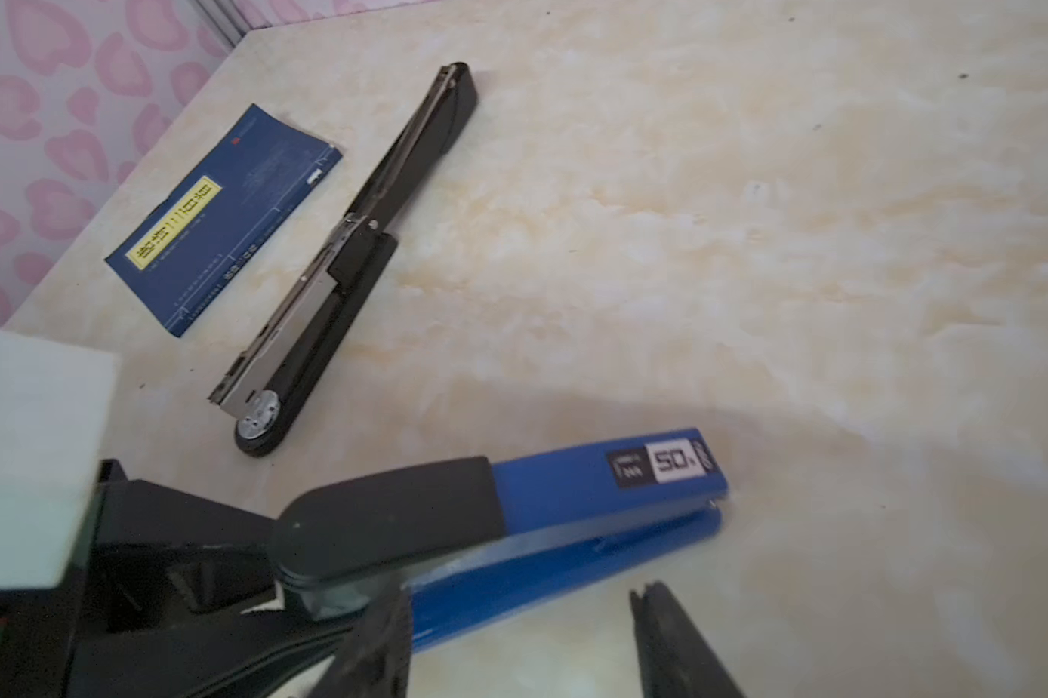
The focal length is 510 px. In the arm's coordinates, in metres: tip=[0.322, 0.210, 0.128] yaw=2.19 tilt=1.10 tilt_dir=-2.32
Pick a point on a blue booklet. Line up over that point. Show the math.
Blue booklet: pixel (253, 179)
Spot straight below the gripper: (632, 650)
Offset right in the picture: about -0.279 m
Offset up in the picture: about 0.330 m
Picture right, in the arm's axes = (cos(yaw), sin(yaw)) = (cos(2.19), sin(2.19)) = (-0.580, 0.814)
Picture up, in the arm's axes = (-sin(yaw), cos(yaw)) = (-0.814, -0.580)
Move = offset right * picture right + offset up * picture up = -0.279 * (-0.580, 0.814) + 0.330 * (-0.814, -0.580) = (-0.107, -0.419) m
Goal = tip + move = (0.322, 0.210) + (-0.107, -0.419) = (0.215, -0.209) m
Distance to move = sqrt((-0.107)^2 + (-0.419)^2) = 0.432 m
Lined up before the move (within 0.02 m)? 0.432 >= 0.02, so no
